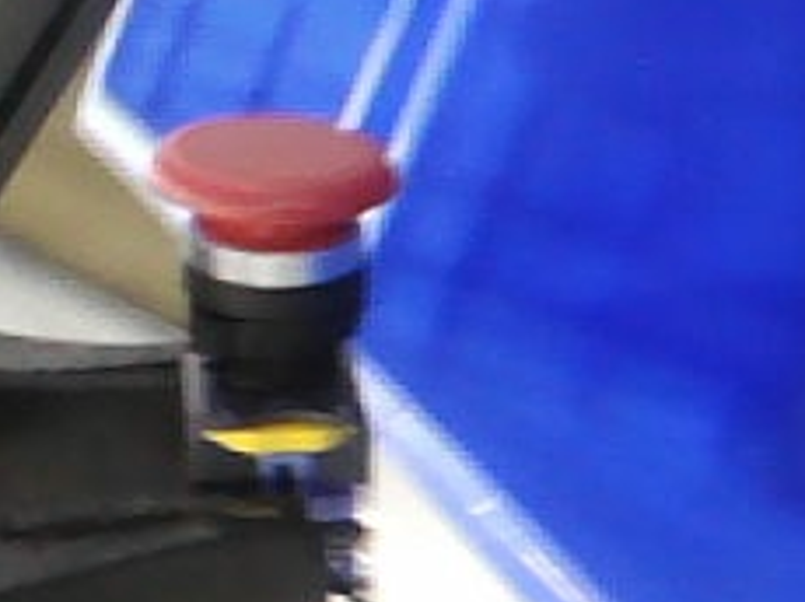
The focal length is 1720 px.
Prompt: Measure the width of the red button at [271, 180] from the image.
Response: That'd be about 3.6 cm.

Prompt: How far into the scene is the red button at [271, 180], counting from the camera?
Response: The depth is 25.8 cm.

